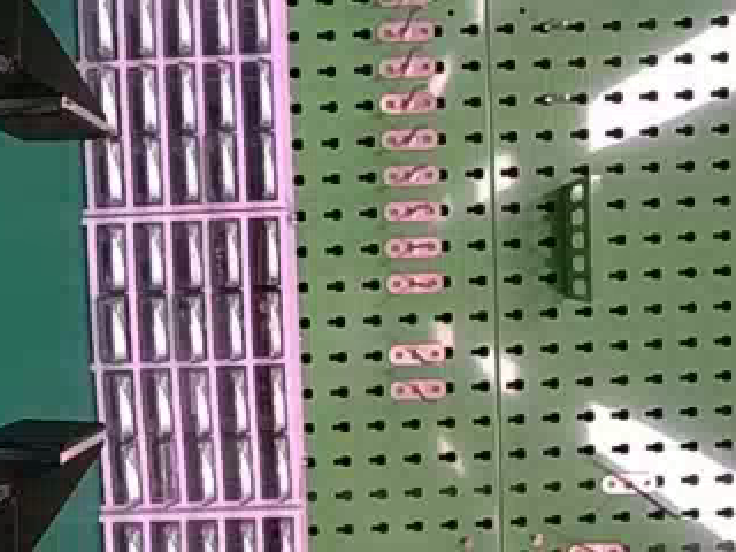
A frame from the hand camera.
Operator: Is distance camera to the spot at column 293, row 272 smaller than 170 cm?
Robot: yes
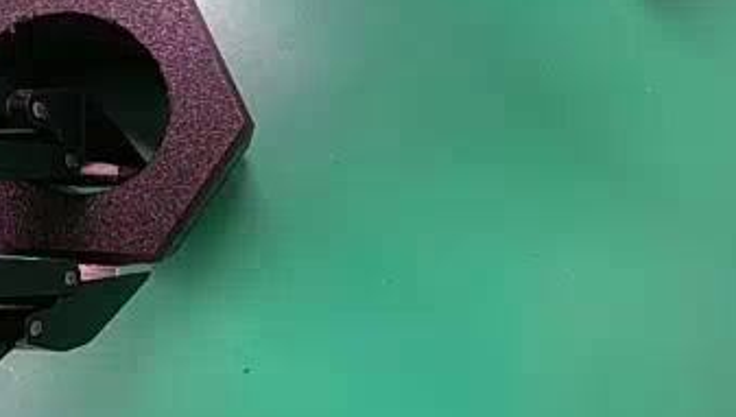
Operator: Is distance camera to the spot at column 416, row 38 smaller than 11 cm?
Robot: no
